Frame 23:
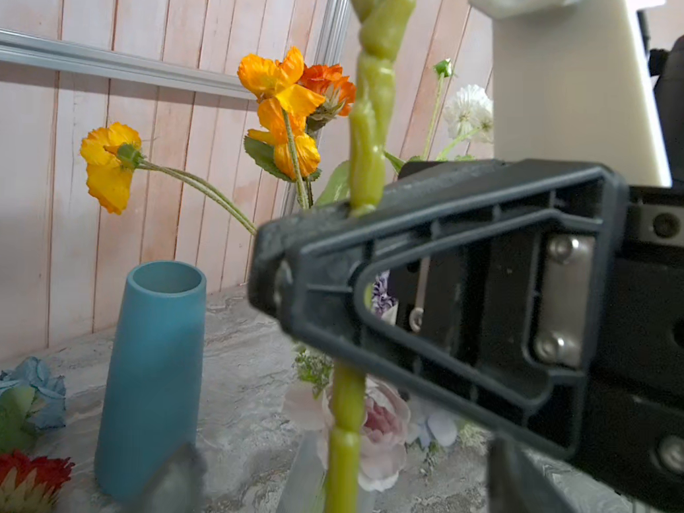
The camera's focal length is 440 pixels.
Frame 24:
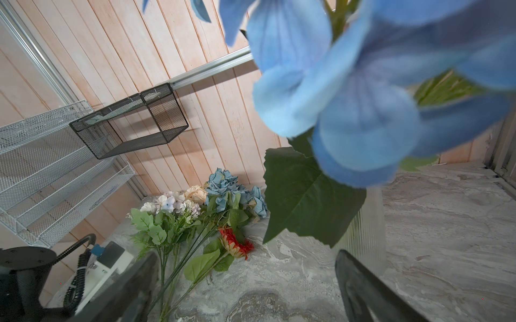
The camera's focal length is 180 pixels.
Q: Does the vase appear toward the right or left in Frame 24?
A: Right
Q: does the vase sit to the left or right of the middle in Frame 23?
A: Left
